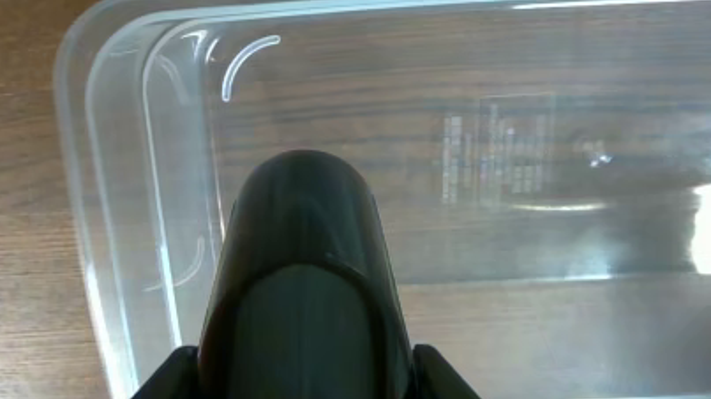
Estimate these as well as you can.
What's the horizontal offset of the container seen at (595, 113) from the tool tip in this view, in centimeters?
10.8 cm to the right
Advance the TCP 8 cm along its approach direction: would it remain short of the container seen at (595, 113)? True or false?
true
